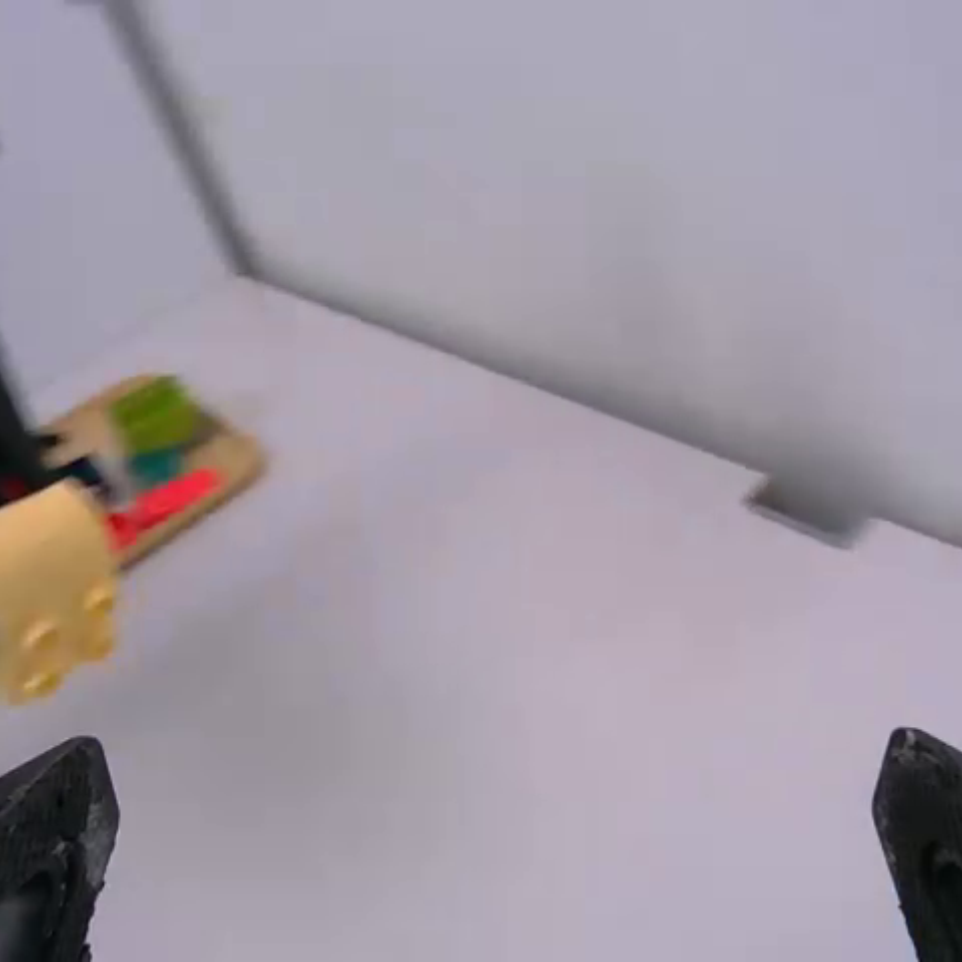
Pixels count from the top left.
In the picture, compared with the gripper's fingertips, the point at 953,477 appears higher.
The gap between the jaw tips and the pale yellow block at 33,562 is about 14.4cm.
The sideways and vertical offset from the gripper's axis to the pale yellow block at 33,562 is 11.1cm left and 2.4cm down.
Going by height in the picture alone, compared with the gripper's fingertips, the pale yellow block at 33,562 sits higher.
